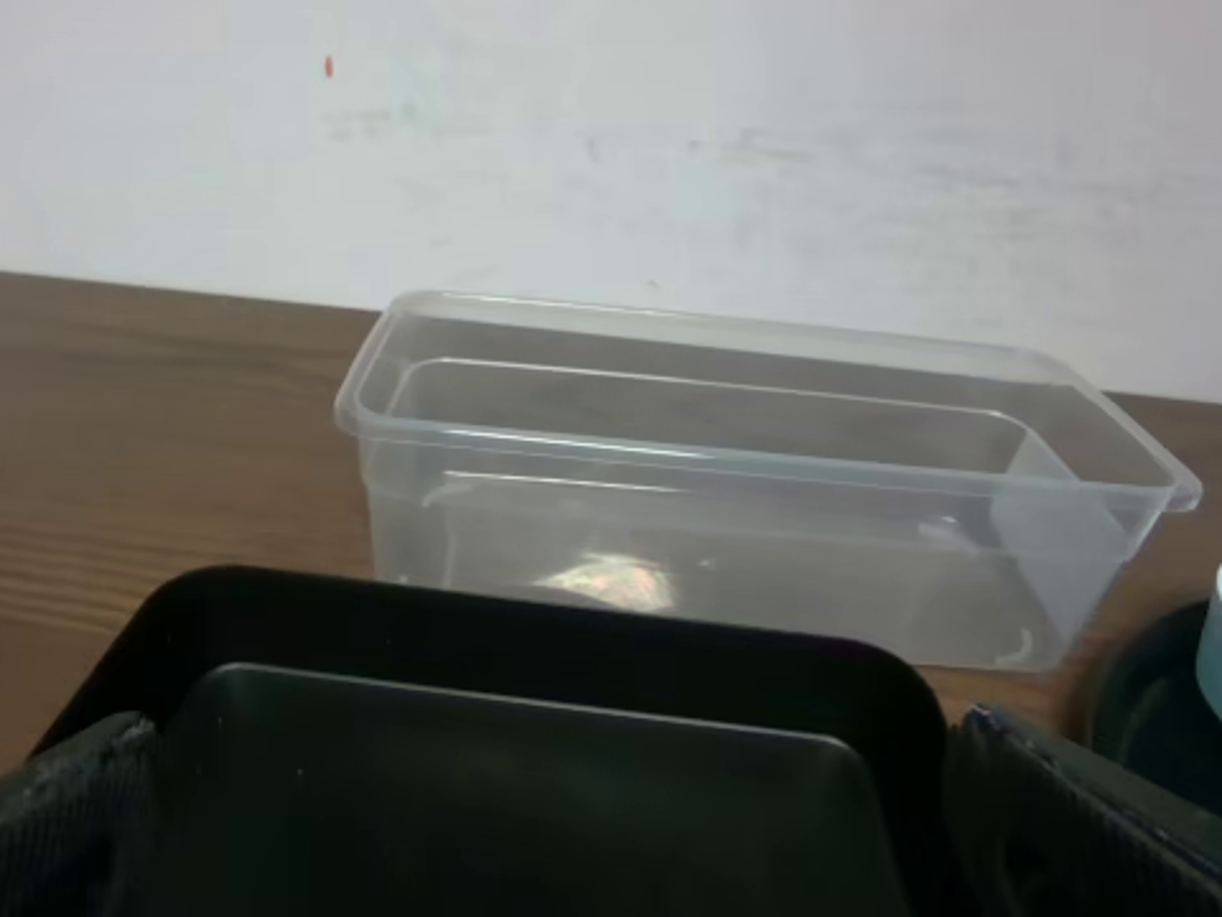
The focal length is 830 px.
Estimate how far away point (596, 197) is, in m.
0.565
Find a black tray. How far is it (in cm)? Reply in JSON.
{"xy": [500, 762], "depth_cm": 28.4}
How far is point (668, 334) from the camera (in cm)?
39.4
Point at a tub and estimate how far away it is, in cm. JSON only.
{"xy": [759, 485], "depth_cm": 29.3}
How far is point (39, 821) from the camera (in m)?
0.072
